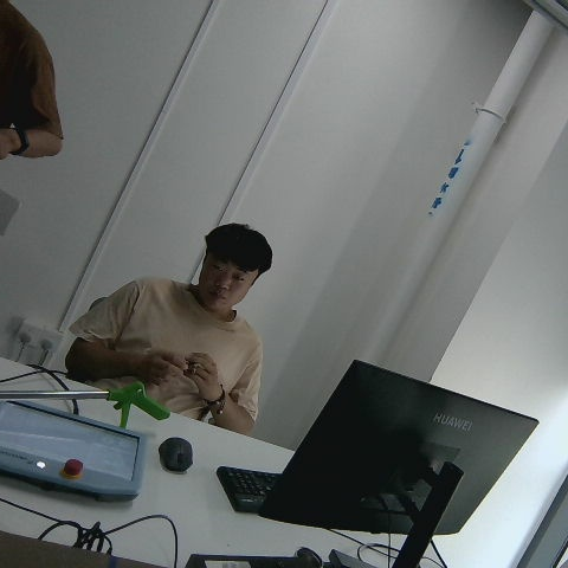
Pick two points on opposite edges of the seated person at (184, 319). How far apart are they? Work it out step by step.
Actual size ≈ 50.0 cm
Edge pixels: (91, 306), (254, 330)
Apparent size = sqrt((254 - 91)^2 + (330 - 306)^2) = 165 px
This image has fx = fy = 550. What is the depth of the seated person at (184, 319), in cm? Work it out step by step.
Distance = focal length * actual size / apparent size = 550 * 50.0 / 165 = 166.7 cm
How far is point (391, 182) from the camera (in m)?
2.746
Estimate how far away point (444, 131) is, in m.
2.763
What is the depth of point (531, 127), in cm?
236.4
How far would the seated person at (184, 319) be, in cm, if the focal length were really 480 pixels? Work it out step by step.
Distance = focal length * actual size / apparent size = 480 * 50.0 / 165 = 145.5 cm
